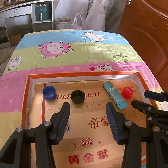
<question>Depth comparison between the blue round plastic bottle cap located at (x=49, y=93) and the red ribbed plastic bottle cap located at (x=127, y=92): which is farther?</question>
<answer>red ribbed plastic bottle cap</answer>
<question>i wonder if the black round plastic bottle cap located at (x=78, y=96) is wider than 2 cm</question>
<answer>Yep</answer>
